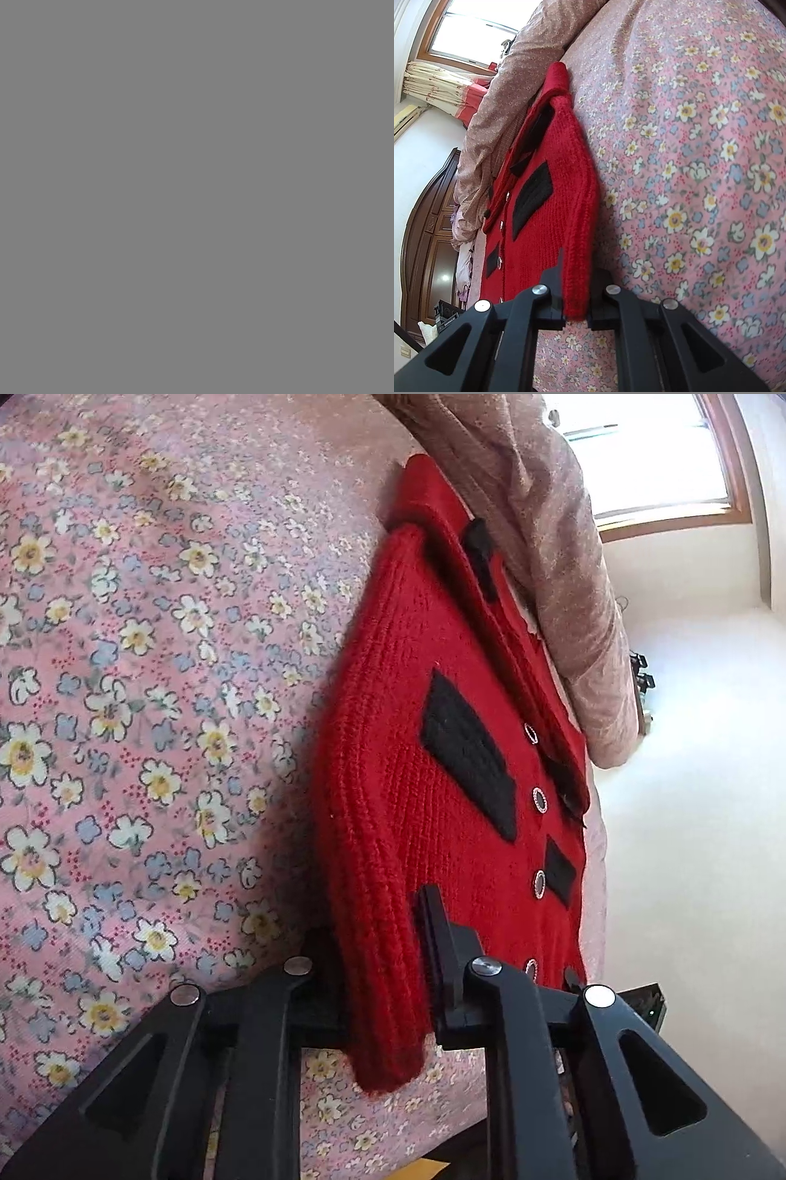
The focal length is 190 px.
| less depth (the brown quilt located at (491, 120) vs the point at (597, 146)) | point at (597, 146) |
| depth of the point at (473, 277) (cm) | 62.9 |
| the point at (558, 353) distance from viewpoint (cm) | 12.1 |
